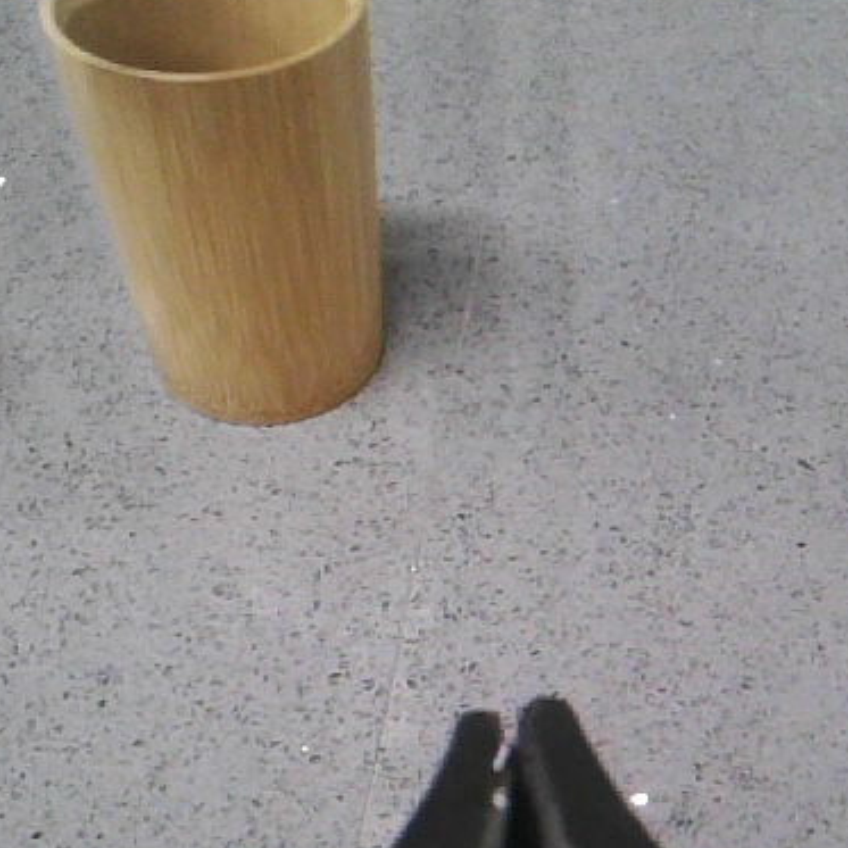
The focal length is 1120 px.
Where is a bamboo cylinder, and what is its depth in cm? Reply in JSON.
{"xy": [217, 80], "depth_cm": 27.0}
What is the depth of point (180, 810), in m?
0.292
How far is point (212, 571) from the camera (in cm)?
33.6
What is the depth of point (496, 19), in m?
0.530
